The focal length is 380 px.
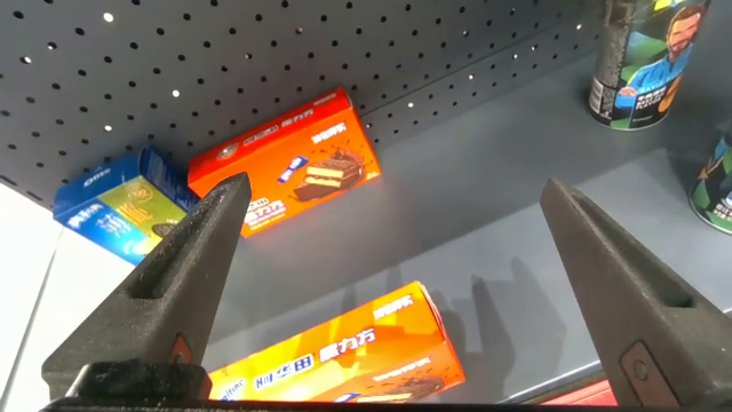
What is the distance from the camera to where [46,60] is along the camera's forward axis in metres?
0.298

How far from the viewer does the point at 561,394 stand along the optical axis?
252 millimetres

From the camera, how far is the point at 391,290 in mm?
339

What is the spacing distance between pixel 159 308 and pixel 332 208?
0.354m

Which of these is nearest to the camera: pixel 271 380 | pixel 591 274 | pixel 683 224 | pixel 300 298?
pixel 591 274

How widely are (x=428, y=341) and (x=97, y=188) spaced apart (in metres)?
0.338

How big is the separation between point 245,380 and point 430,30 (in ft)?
1.119

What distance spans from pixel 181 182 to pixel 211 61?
0.136 meters

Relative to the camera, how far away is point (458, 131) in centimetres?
43.4

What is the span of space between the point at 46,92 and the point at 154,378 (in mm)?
367

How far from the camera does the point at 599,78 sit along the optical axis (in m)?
0.342

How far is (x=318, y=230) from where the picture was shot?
0.414 meters

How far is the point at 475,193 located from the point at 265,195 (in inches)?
8.64

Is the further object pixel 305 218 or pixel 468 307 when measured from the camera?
pixel 305 218

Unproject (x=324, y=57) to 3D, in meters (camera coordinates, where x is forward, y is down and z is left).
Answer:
(0.361, -0.148, 0.041)

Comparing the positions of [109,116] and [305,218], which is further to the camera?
[305,218]

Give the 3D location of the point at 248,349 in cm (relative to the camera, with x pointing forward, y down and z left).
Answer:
(34.9, 12.8, 11.0)

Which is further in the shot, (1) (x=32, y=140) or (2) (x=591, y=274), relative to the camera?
(1) (x=32, y=140)

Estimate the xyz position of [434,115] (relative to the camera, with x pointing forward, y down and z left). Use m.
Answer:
(0.443, -0.114, -0.079)

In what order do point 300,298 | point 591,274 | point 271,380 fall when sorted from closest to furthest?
point 591,274 < point 271,380 < point 300,298

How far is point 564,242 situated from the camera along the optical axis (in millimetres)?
108

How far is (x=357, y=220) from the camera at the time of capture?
0.404m

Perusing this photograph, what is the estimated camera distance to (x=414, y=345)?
19.4 centimetres
